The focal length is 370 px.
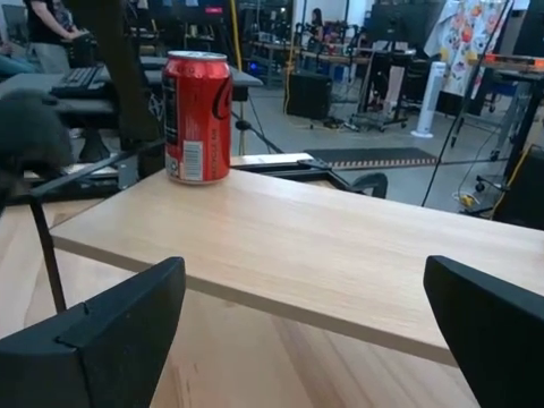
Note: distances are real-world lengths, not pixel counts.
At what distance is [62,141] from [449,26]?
18.150ft

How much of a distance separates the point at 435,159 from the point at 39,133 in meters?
3.908

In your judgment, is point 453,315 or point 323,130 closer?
point 453,315

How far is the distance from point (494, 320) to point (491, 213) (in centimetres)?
285.4

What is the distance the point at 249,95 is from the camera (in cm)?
520.1

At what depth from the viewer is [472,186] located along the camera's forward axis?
3089mm

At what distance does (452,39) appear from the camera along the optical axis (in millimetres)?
4662

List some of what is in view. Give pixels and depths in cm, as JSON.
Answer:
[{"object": "plank", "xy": [346, 255], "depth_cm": 28.5}, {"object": "red can", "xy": [196, 117], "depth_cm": 34.2}]

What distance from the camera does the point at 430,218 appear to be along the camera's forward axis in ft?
1.168

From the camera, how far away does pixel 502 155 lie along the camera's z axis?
3633 millimetres

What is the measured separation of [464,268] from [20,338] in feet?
0.321

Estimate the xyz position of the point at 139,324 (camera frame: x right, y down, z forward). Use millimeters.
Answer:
(-28, 26, 78)

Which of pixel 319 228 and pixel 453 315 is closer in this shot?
pixel 453 315

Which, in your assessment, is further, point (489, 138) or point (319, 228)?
point (489, 138)

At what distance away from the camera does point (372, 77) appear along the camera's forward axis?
4.668 meters

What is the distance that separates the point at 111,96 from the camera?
40.73 inches

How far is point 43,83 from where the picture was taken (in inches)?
43.24

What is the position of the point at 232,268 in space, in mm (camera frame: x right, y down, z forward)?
(-28, 45, 261)
